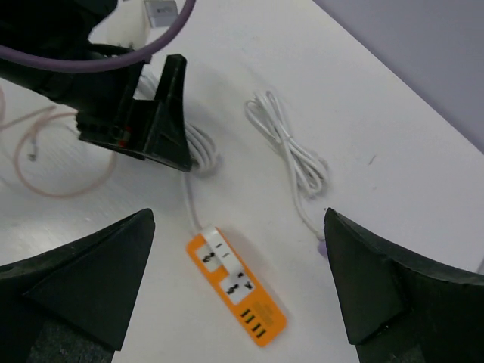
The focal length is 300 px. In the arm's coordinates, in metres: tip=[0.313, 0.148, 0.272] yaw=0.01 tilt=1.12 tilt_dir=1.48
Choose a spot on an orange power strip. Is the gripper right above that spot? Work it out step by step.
Orange power strip: at (210, 251)
Spot straight below the gripper: (210, 236)
Gap right in the image ~ 0.002 m
Gap up in the image ~ -0.018 m
Image right, in the arm's axes = (cos(yaw), sin(yaw)) = (cos(0.01), sin(0.01)) = (1.000, 0.010)
Image up, in the arm's axes = (-sin(yaw), cos(yaw)) = (-0.010, 1.000)
Move = gap right * image right + gap up * image up = 0.002 * (1.000, 0.010) + (-0.018) * (-0.010, 1.000) = (0.002, -0.018) m
New position = tip + move = (0.313, 0.148) + (0.002, -0.018) = (0.315, 0.130) m
Distance to move = sqrt(0.002**2 + (-0.018)**2) = 0.018 m
Lined up (within 0.02 m)? 0.018 < 0.02, so yes
